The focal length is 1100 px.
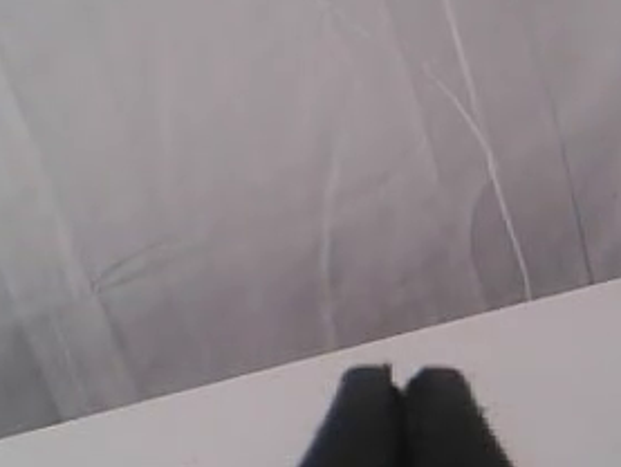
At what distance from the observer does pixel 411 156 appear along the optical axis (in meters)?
0.828

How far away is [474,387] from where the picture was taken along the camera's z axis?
2.182 feet

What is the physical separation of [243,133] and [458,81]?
16.5 centimetres

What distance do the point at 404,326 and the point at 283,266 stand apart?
108mm

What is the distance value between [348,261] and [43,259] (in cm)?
22.9

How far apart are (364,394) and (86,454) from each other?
0.644 meters

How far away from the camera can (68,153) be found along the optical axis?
82.5cm

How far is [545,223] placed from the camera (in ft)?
2.772

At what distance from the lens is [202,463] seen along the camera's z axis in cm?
66.9

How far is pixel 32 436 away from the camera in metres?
0.783

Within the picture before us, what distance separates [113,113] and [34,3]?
94 mm

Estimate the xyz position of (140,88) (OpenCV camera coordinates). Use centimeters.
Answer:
(-12.4, -10.6, 81.0)

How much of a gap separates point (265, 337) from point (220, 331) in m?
0.035

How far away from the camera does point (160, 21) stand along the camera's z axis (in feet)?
2.606

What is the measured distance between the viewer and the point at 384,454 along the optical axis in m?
0.096

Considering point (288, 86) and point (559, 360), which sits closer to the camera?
point (559, 360)

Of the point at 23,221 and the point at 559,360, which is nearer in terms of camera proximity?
the point at 559,360

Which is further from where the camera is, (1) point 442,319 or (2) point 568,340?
(1) point 442,319

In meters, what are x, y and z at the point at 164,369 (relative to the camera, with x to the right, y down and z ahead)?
(-0.112, 0.104, 0.879)

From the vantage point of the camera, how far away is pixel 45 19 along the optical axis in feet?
2.605

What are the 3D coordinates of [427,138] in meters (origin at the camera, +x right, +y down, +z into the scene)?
(0.088, -0.072, 0.823)
